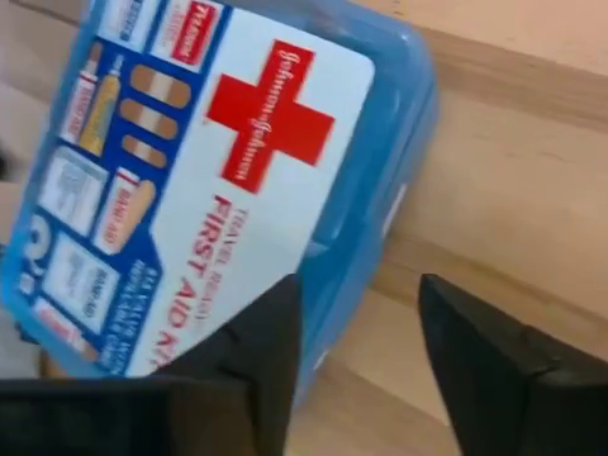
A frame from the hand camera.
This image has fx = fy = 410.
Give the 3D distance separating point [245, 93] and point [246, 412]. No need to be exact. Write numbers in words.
ninety-eight millimetres
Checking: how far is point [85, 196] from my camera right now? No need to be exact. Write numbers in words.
one hundred fifty-six millimetres
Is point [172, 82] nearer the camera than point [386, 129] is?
no
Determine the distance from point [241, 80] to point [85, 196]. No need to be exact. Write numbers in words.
seventy-five millimetres
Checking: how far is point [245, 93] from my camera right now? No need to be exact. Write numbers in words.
one hundred twenty-eight millimetres
